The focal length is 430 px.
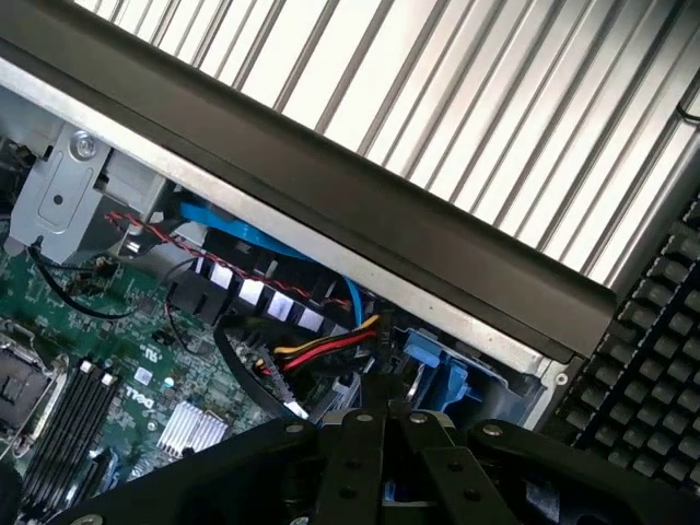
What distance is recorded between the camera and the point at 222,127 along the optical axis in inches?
7.27

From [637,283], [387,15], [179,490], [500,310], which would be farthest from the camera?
[387,15]

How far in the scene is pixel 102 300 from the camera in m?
0.358

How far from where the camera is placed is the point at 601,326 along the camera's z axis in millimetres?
176

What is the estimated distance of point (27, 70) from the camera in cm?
19.3

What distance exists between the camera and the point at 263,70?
357 millimetres

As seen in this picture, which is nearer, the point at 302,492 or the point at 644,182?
the point at 302,492

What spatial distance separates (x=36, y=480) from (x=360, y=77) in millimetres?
441

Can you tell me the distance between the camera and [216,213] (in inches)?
7.73

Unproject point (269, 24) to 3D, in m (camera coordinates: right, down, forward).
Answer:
(-0.067, -0.202, 0.355)

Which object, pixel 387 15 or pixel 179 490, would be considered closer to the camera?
pixel 179 490

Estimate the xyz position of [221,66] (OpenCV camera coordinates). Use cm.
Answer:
(-10.8, -16.9, 36.0)

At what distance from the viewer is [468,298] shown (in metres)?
0.180

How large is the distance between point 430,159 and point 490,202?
6.1cm

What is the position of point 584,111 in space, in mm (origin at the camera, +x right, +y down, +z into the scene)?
(188, -125, 340)

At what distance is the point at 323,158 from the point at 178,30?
271 millimetres

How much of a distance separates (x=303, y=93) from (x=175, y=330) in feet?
0.719

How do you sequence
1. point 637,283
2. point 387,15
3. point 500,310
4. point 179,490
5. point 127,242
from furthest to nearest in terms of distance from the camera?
point 387,15, point 637,283, point 127,242, point 500,310, point 179,490

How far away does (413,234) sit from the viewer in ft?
0.590

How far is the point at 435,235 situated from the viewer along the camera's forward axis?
179 millimetres

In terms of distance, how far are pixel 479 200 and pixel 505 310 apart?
0.630 feet

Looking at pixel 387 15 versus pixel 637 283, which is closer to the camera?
pixel 637 283

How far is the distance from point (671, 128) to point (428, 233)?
284mm
